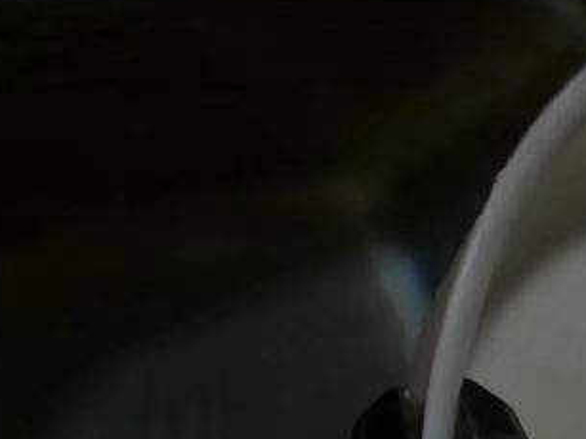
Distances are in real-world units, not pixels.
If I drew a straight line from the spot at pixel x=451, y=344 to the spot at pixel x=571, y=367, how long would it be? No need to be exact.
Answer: 0.05 m.
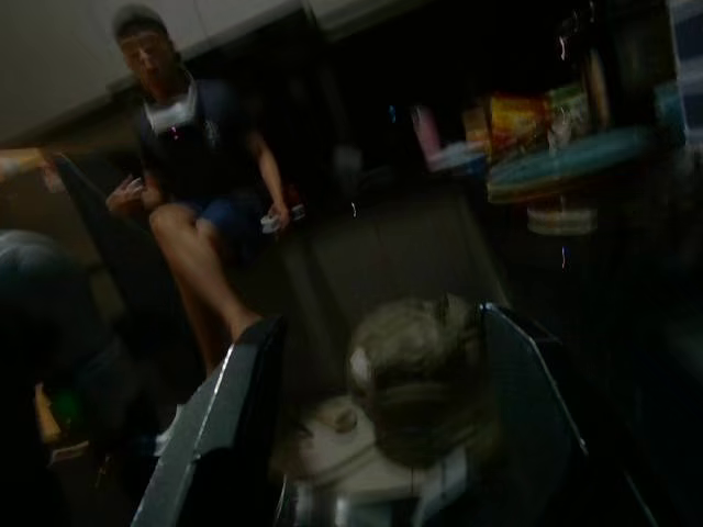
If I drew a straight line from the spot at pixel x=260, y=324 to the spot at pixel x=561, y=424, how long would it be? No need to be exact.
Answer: 0.06 m.
